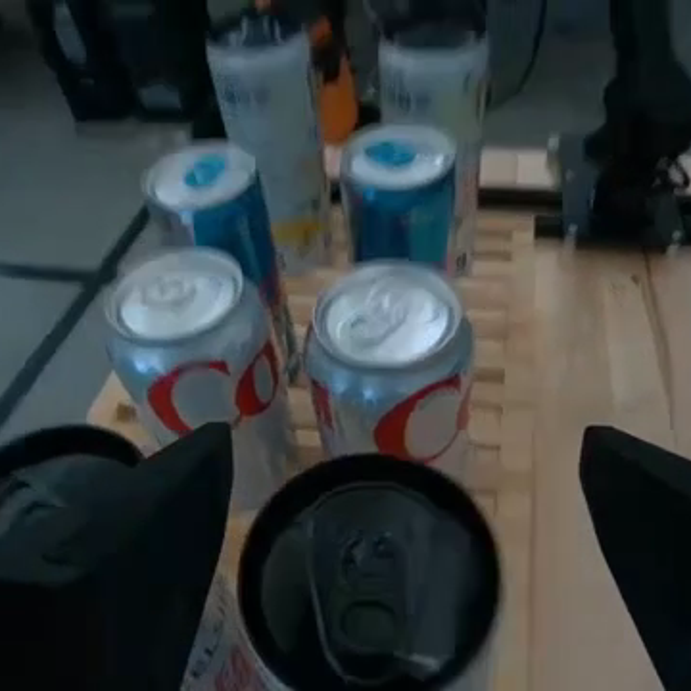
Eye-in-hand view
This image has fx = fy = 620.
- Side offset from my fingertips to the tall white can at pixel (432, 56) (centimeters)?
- 2.1 cm right
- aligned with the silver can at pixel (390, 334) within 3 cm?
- Yes
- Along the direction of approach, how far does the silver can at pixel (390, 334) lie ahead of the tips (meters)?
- ~0.110 m
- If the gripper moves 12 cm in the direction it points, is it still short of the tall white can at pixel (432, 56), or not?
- Yes
